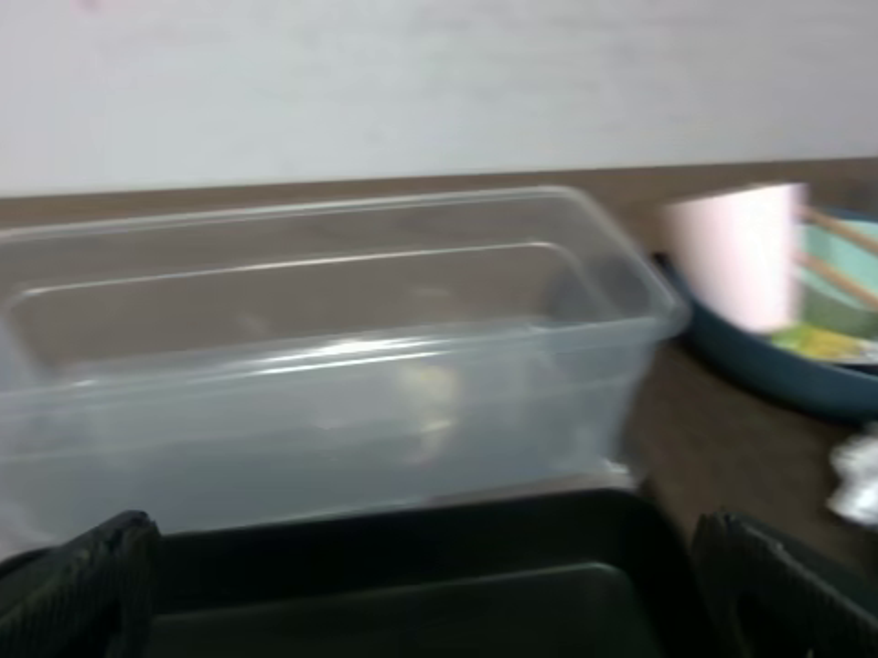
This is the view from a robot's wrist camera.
(1) I need the distance between the fingertips and the black tray located at x=540, y=576. Round it.
Solution: The black tray located at x=540, y=576 sits 18 cm from the gripper's fingertips.
